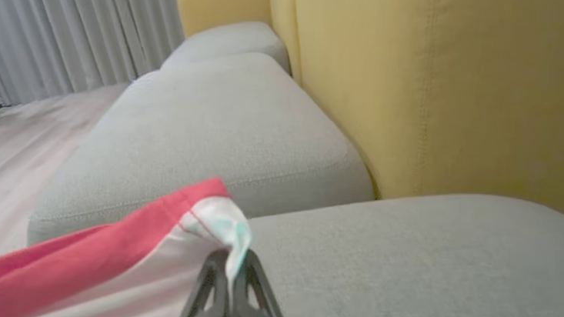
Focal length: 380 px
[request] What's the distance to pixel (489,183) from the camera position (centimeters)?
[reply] Roughly 51.5 cm.
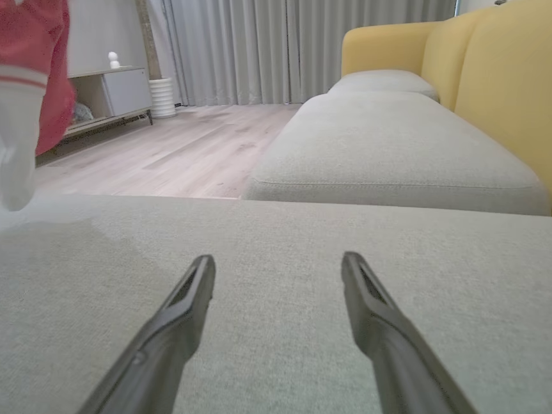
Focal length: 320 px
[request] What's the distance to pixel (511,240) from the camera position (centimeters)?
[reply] Roughly 29.7 cm.
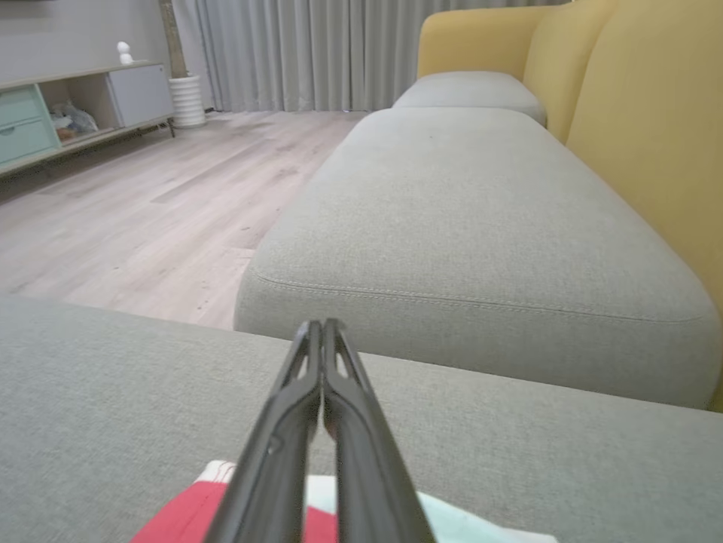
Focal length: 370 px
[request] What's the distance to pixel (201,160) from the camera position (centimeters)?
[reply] Roughly 217.0 cm.
